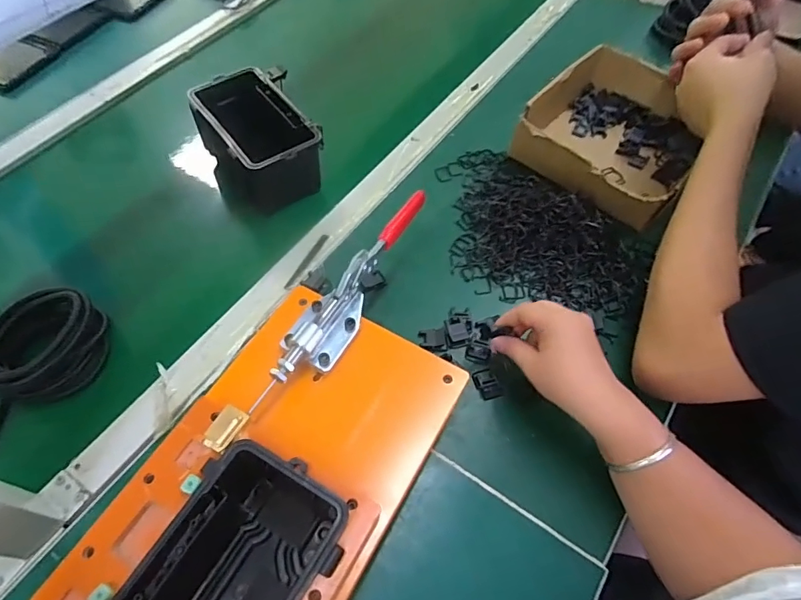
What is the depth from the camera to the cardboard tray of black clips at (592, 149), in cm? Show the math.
Opposite edges: (529, 101), (681, 190)
Physical size parallel to the image plane ≈ 22.8 cm
Size in the image = √((681 - 529)² + (190 - 101)²) = 176 px
Focal length ≈ 460 px
Depth = focal length · physical size / size in the image = 460 · 22.8 / 176 = 59.6 cm
